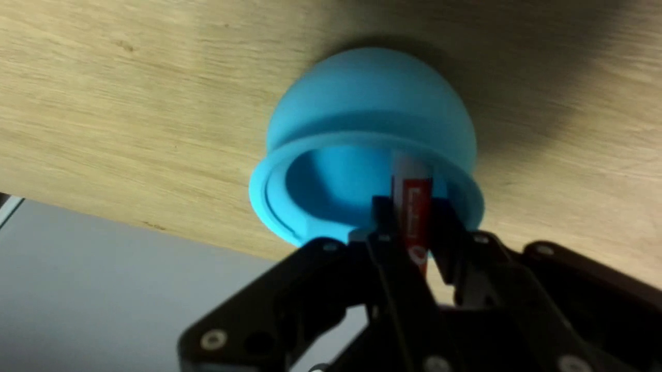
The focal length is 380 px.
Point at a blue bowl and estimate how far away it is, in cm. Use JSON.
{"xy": [371, 106], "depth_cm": 13.7}
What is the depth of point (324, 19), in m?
0.18
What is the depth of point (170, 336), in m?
0.67
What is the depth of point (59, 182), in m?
0.39
